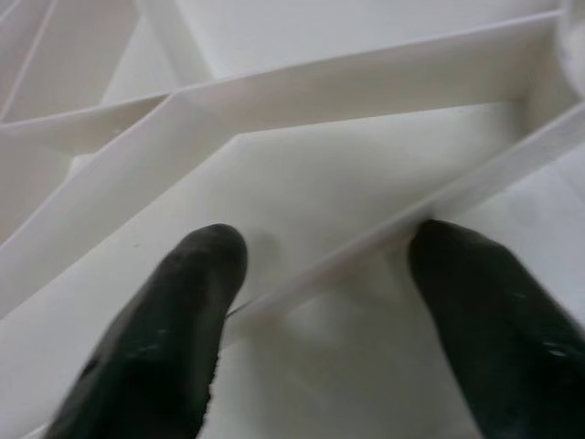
Taking depth into account, the surface at column 505, row 230 and the surface at column 208, row 255 are 3.1 inches apart.
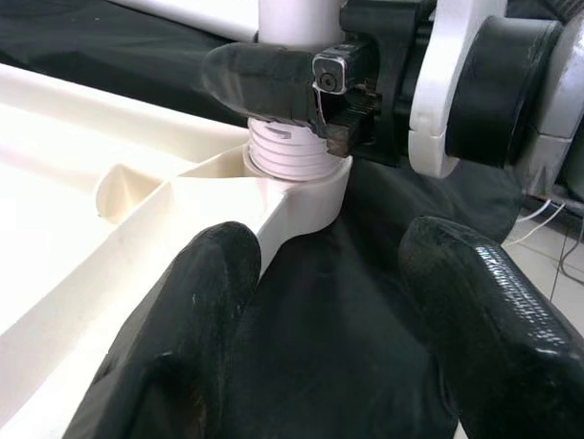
Taking depth into account, the corner socket at column 311, row 192 and the surface at column 412, row 425 are 4.6 inches apart.
